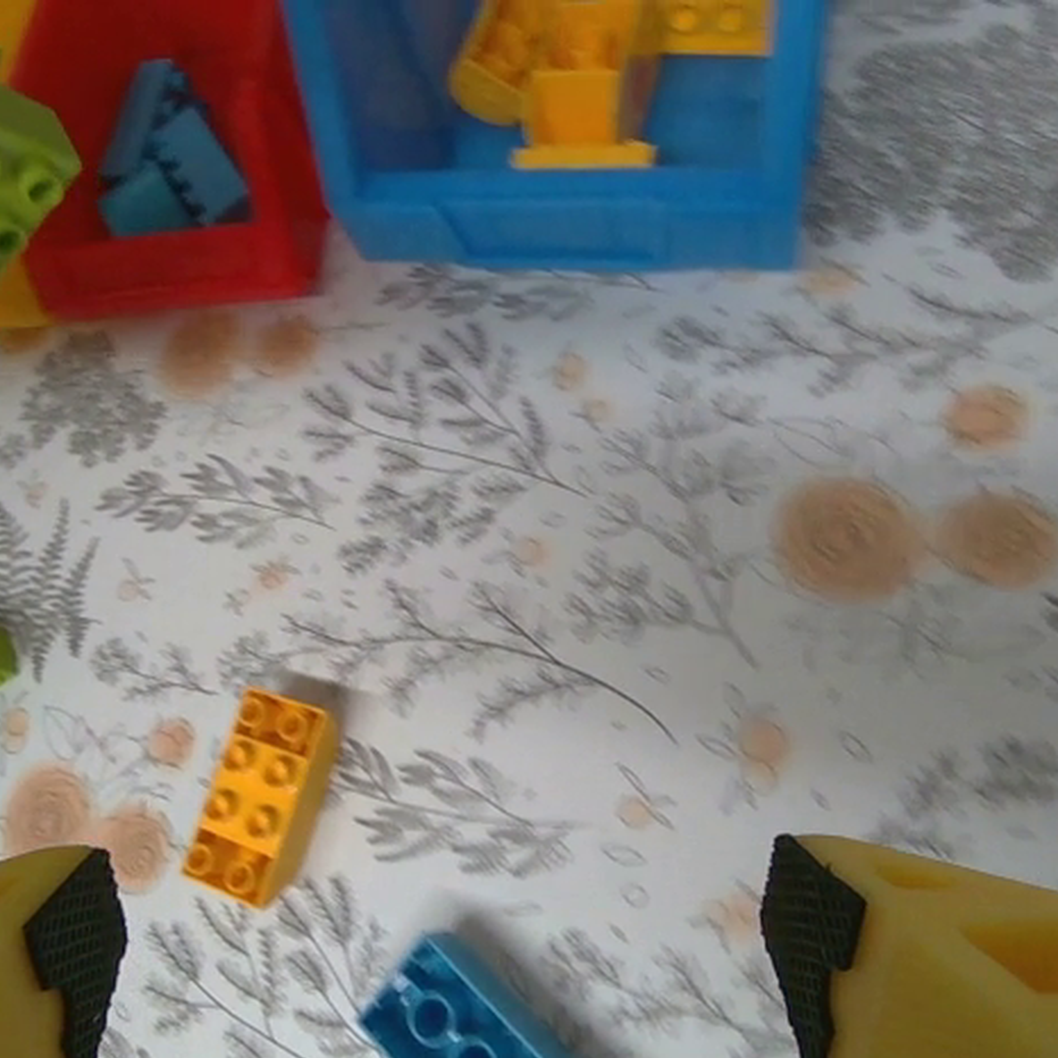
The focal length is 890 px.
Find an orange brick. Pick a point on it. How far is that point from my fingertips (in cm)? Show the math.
Where the fingertips would meet: at (442, 882), depth ≈ 9.3 cm
Orange brick: at (259, 795), depth ≈ 27.9 cm
Ahead = object depth - fingertip depth = 27.9 - 9.3 = 18.6 cm
Right of the fingertips ≈ -5.5 cm
Down from the fingertips ≈ 4.4 cm
Total distance = √(ahead² + right² + down²) = √(18.6² + (-5.5)² + 4.4²) = 19.9 cm
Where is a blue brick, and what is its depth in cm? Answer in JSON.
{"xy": [459, 1031], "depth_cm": 23.5}
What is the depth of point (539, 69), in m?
0.334
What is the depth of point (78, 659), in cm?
34.5
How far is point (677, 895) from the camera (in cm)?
24.9
